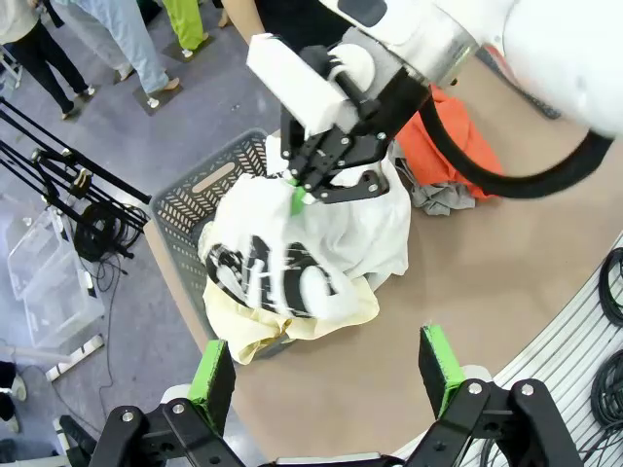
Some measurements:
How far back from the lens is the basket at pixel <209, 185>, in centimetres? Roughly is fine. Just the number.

58

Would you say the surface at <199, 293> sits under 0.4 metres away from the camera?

No

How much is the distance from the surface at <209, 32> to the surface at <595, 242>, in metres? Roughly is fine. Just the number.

2.63

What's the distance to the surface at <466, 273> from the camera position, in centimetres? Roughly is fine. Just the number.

53

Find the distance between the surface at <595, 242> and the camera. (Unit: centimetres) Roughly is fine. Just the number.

50

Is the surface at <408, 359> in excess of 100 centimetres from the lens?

No

